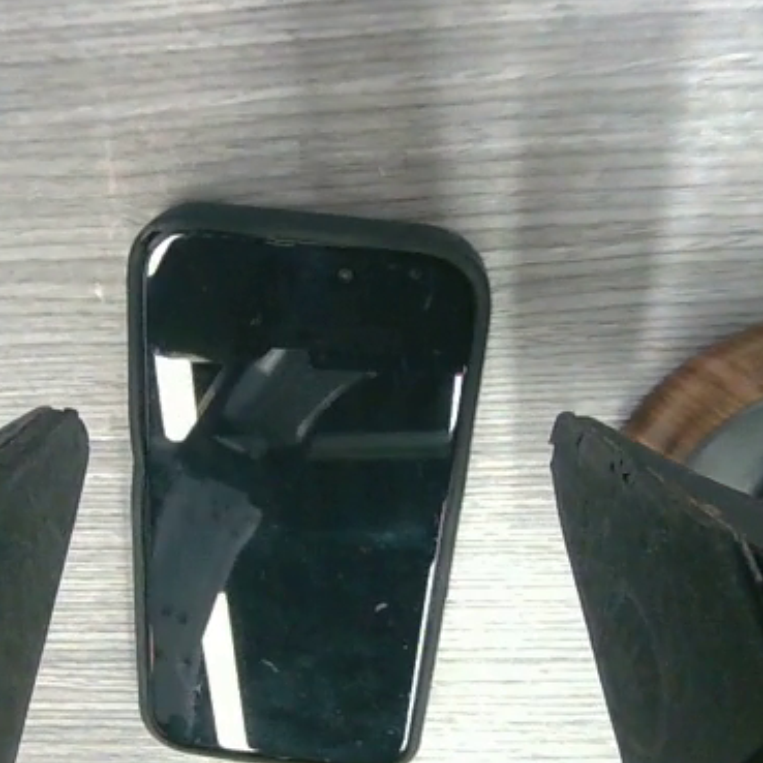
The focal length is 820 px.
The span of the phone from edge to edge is 7.5cm.
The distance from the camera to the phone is 18.7cm.
